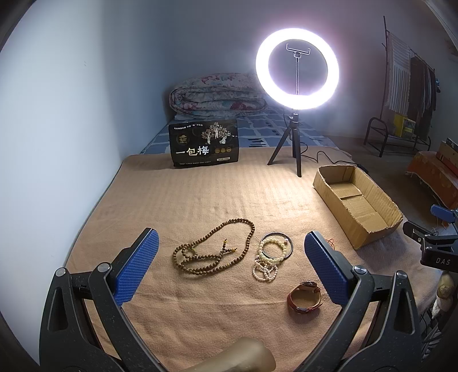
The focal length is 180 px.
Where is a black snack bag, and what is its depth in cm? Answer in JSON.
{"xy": [196, 142], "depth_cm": 57.9}
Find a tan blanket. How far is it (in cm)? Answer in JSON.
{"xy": [186, 318], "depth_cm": 21.5}
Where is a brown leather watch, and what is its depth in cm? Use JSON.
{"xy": [304, 298], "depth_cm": 23.3}
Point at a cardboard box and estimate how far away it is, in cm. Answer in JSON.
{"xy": [365, 212], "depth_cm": 37.9}
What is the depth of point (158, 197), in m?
0.472
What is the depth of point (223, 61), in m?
1.272
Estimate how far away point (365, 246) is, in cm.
29.6
